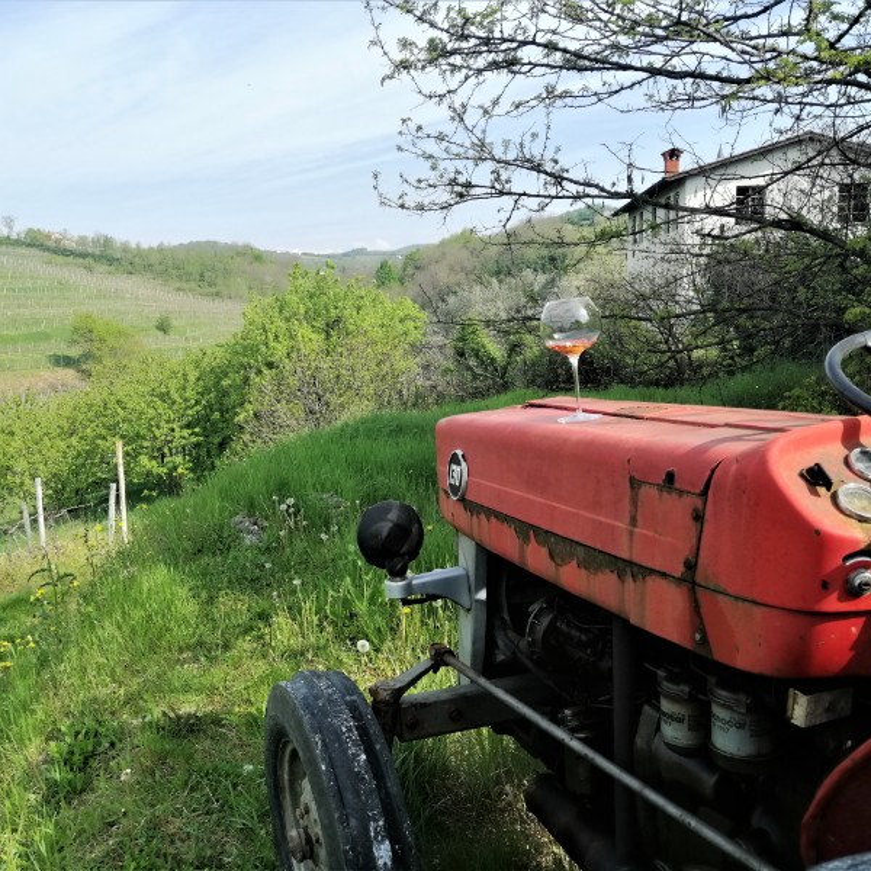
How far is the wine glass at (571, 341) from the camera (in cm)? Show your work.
Edge pixels: (569, 297), (569, 422)
Physical size ≈ 29.6 cm
Apparent size = 422 − 297 = 125 px
Focal length ≈ 850 px
Distance = focal length × physical size ÷ apparent size = 850 × 29.6 ÷ 125 = 201.3 cm
